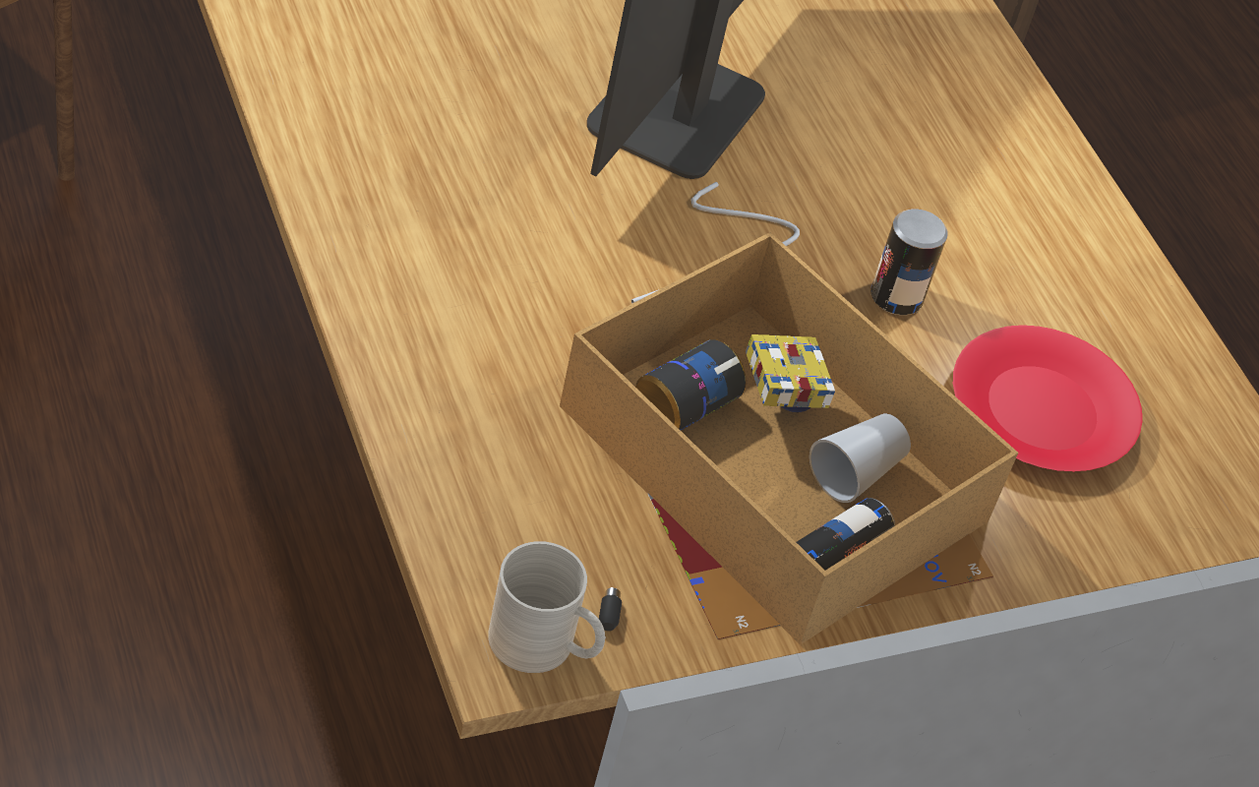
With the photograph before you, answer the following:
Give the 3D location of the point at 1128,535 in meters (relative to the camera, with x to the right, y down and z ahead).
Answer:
(0.565, 0.161, 2.654)

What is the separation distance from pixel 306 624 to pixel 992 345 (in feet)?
3.876

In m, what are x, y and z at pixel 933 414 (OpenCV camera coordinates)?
(0.340, 0.024, 2.621)

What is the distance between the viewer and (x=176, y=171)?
13.216ft

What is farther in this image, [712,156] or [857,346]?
[712,156]

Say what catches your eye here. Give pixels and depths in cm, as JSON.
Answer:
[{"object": "can", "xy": [695, 383], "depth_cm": 260.4}, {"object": "monitor", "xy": [673, 88], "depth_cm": 303.4}]

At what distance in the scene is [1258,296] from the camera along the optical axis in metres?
4.260

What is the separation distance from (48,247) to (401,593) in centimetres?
89.3

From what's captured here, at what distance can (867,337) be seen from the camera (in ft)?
8.710

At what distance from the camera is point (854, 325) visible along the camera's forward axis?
2663 millimetres

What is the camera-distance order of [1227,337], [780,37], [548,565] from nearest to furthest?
1. [548,565]
2. [780,37]
3. [1227,337]

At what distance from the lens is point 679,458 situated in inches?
98.58

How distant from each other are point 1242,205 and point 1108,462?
74.37 inches

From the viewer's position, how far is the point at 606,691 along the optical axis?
2.396 metres

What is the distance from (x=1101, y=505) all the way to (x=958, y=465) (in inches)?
7.27

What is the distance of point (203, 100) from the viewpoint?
13.642 ft

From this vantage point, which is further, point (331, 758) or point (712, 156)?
point (331, 758)

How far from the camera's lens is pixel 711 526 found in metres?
2.511
